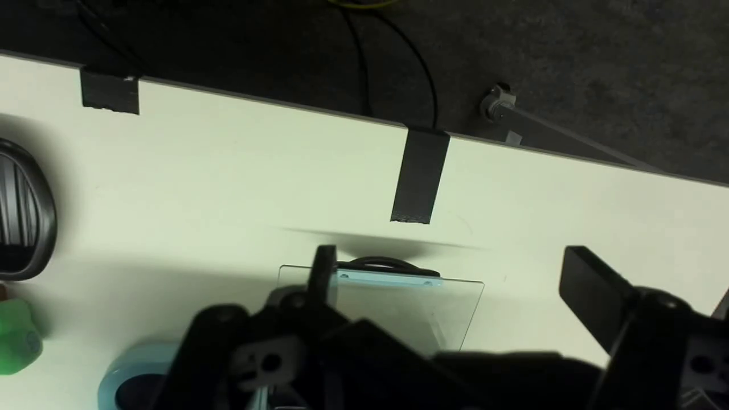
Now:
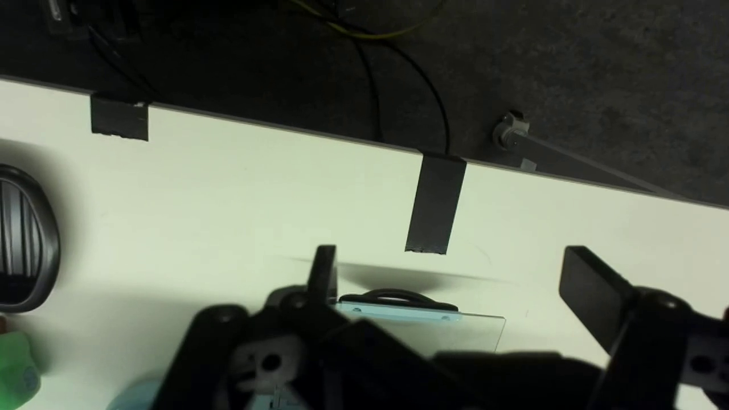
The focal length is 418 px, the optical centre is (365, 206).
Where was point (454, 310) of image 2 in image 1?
[436, 275]
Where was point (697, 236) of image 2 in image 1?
[667, 206]
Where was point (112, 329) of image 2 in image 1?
[110, 297]
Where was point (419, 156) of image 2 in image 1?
[405, 130]
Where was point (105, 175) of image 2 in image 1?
[98, 147]
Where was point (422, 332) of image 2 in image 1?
[405, 296]
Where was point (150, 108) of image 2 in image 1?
[140, 82]
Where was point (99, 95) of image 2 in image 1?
[88, 69]
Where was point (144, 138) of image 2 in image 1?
[135, 111]
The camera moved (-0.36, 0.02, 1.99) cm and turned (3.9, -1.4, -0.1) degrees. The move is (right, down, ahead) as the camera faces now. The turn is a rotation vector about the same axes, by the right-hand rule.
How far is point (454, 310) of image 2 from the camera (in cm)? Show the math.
In image 1: (436, 275)
Lens distortion: small
Without the rotation = (436, 275) rotated by (-3.9, 1.4, 0.1) degrees = (447, 305)
Disparity in x = 447 - 454 = -7 px, too small to triangulate
Estimated depth ≈ 47.1 cm
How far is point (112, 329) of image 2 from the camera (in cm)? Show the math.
In image 1: (110, 297)
Lens distortion: small
Without the rotation = (110, 297) rotated by (-3.9, 1.4, 0.1) degrees = (119, 325)
Disparity in x = 119 - 112 = 7 px, too small to triangulate
Estimated depth ≈ 48.0 cm
